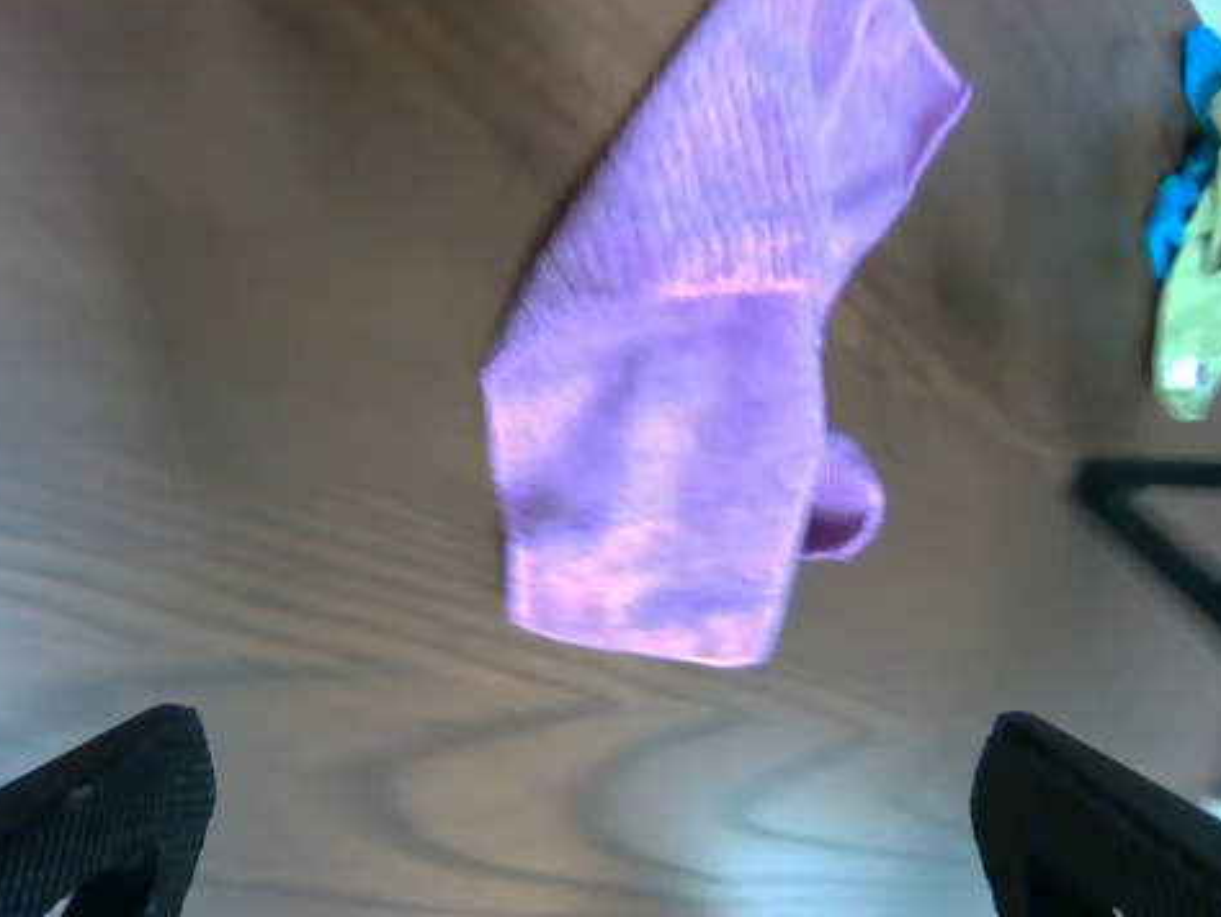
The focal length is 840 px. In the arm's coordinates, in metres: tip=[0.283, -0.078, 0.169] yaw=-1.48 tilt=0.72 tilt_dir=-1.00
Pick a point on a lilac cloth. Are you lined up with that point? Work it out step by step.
Lilac cloth: at (676, 477)
Spot straight below the gripper: (189, 494)
Gap right in the image ≈ 0.159 m
Gap up in the image ≈ -0.006 m, after correcting for the viewing angle (in raw pixels, the point is above the landing spot)
Image right, in the arm's axes = (cos(yaw), sin(yaw)) = (cos(-1.48), sin(-1.48)) = (0.091, -0.996)
Image up, in the arm's axes = (-sin(yaw), cos(yaw)) = (0.996, 0.091)
Move = gap right × image right + gap up × image up = 0.159 × (0.091, -0.996) + (-0.006) × (0.996, 0.091) = (0.008, -0.159) m
Goal = tip + move = (0.283, -0.078) + (0.008, -0.159) = (0.291, -0.237) m
Length of the move = √(0.008² + (-0.159)²) = 0.159 m
Lined up (within 0.02 m)? 0.159 ≥ 0.02, so no
